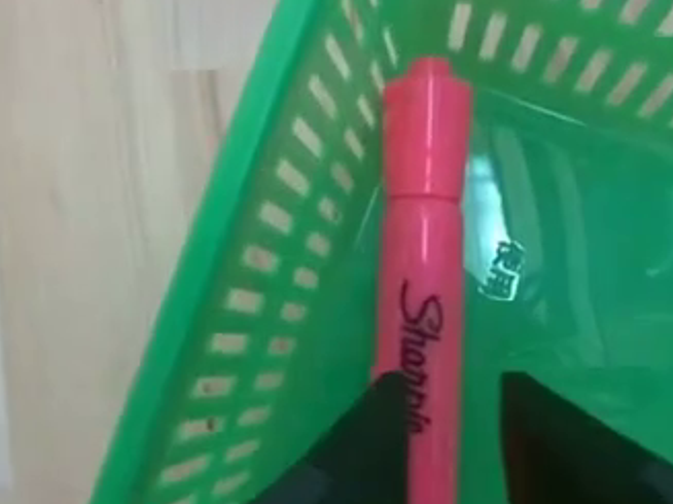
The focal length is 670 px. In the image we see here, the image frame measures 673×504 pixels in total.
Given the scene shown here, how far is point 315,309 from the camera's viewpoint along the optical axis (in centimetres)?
13.9

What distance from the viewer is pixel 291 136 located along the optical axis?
0.10 m

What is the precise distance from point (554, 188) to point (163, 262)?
0.286ft

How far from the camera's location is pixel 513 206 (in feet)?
0.47

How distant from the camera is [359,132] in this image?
126mm

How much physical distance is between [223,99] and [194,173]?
0.02 meters

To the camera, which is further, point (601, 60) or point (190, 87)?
point (190, 87)

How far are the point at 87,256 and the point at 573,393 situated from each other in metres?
0.11

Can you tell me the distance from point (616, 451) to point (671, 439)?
0.08m

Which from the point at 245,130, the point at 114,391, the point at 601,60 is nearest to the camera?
the point at 245,130

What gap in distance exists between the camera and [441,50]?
0.441 ft

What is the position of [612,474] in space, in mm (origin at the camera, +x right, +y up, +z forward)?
(29, -23, 67)

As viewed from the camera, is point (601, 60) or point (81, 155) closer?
point (601, 60)

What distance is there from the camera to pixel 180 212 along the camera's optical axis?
0.15m

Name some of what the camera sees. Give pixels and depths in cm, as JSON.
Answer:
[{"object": "red-pink marker", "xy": [420, 297], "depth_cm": 10.3}, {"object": "green basket", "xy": [632, 258], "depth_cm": 14.0}]

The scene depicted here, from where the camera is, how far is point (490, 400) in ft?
0.45

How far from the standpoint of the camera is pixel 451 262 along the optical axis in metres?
0.10

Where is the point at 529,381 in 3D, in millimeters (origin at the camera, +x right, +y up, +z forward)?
(29, -20, 98)
